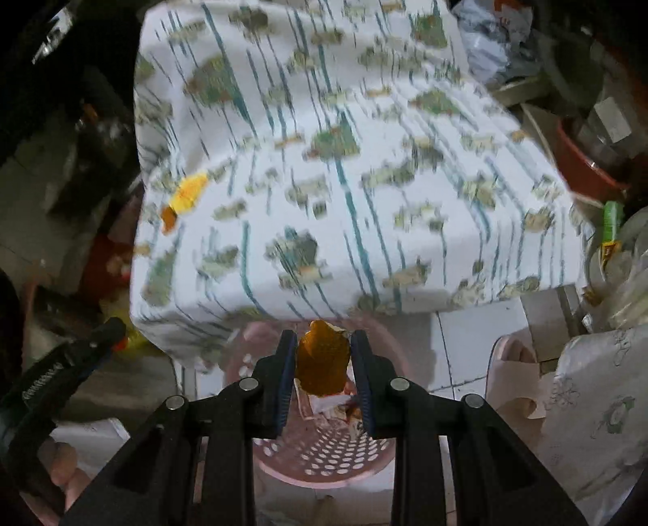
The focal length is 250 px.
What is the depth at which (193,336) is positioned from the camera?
0.325 meters

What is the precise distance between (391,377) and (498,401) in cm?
43.2

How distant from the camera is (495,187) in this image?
0.182 m

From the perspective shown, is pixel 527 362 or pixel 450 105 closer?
pixel 450 105

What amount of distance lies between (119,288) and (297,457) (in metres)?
0.569

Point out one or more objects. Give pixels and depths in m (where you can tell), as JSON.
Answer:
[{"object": "red bowl", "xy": [583, 166]}, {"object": "green packet", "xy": [612, 227]}, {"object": "crumpled orange wrapper", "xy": [322, 362], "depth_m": 0.123}]

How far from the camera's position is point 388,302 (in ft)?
0.745

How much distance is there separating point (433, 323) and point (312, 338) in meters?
0.413

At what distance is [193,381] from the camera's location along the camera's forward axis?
53.7 centimetres

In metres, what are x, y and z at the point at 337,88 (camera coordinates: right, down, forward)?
(0.020, -0.269, 0.289)

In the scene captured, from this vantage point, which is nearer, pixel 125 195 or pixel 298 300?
pixel 298 300

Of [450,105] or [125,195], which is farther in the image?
[125,195]

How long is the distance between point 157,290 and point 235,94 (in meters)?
0.273

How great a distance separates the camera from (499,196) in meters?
0.178

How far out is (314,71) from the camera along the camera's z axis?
26.0 centimetres

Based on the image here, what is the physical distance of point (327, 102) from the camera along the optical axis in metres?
0.302

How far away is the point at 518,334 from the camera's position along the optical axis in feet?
1.285

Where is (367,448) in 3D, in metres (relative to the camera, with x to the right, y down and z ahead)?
(0.061, 0.244, 0.278)
